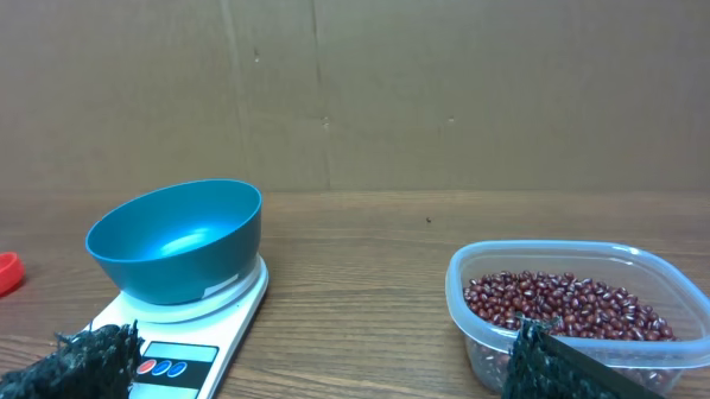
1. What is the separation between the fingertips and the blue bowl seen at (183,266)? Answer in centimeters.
approximately 25.0 cm
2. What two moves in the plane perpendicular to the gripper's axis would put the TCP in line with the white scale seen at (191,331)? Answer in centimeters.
12.1 cm left, 17.3 cm down
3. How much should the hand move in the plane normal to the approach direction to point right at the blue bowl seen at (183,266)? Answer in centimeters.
11.9 cm left, 10.6 cm down
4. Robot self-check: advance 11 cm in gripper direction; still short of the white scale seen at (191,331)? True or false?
true
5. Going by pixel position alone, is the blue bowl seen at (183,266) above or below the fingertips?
above
